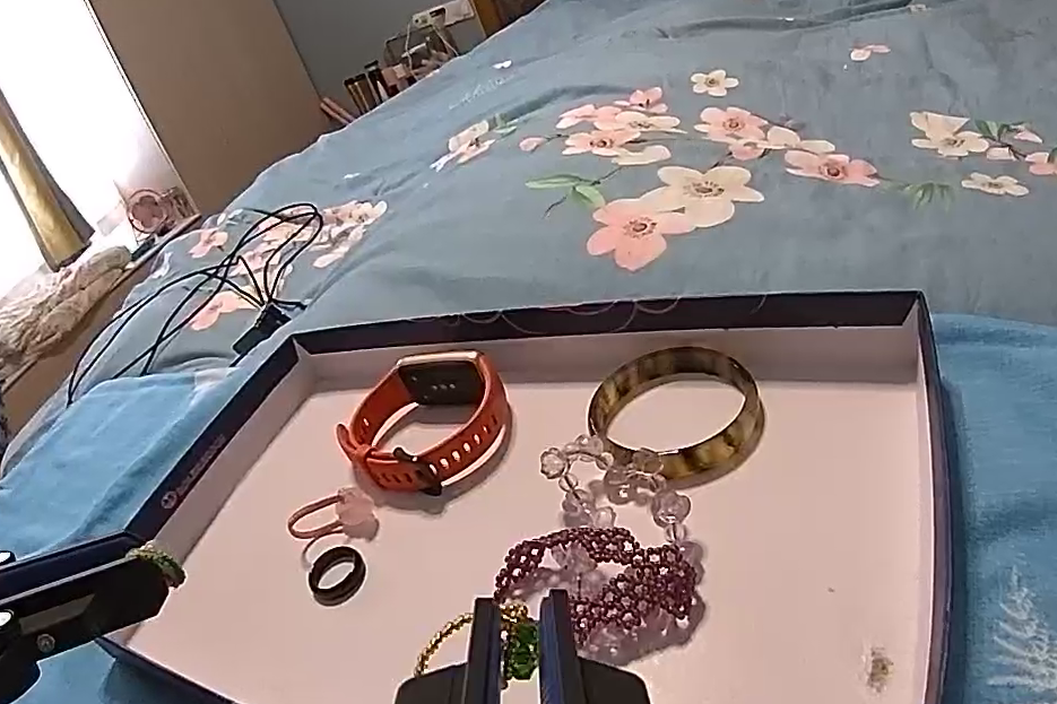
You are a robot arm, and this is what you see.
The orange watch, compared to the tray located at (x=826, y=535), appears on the left side in the image.
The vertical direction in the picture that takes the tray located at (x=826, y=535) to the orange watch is up.
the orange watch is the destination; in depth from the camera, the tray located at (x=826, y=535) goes farther
